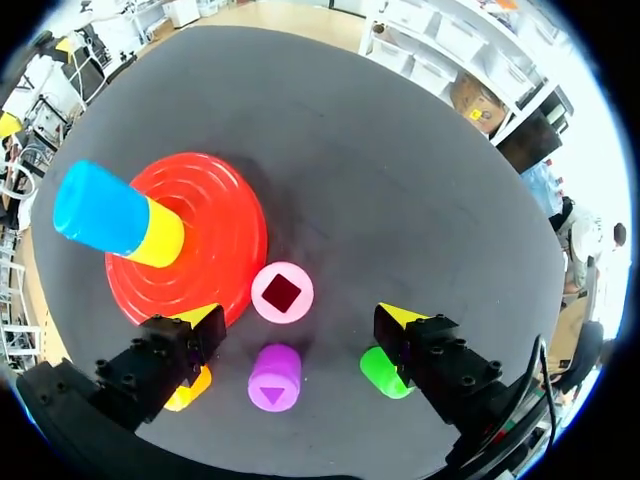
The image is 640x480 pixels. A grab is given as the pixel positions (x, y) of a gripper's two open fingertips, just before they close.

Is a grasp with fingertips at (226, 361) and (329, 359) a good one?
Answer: Yes

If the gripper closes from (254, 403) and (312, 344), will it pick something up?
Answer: Yes

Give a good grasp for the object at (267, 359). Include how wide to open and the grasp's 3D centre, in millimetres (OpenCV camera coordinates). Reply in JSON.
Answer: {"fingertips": [[241, 364], [313, 379]], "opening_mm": 54, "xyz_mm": [-21, 100, 126]}

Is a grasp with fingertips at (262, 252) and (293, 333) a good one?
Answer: Yes

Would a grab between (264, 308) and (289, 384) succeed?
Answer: No

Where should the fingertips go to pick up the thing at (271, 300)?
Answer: [[261, 257], [309, 323]]

